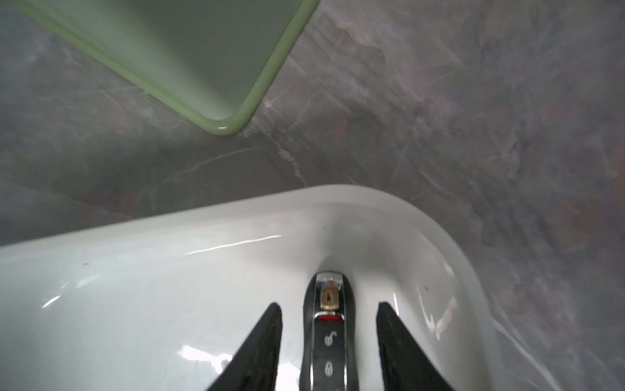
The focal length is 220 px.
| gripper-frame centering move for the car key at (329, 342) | 0.4 centimetres to the right, then 2.9 centimetres down |
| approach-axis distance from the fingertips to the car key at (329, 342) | 0.7 centimetres |
